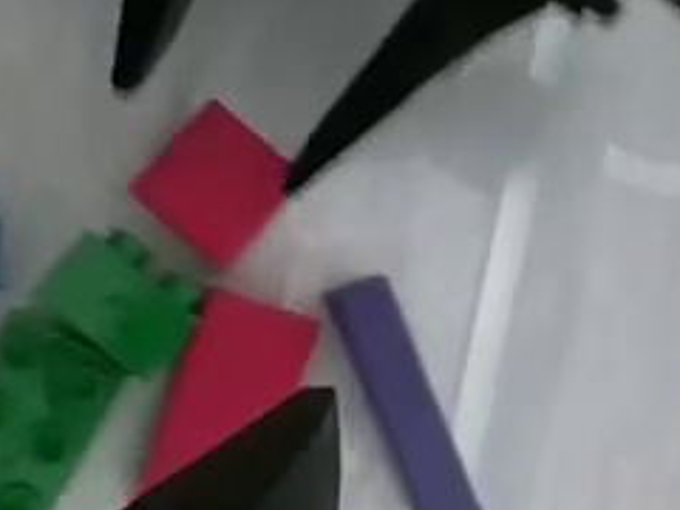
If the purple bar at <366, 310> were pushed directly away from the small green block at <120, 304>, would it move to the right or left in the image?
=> right
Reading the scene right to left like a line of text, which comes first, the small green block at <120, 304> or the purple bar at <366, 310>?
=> the purple bar
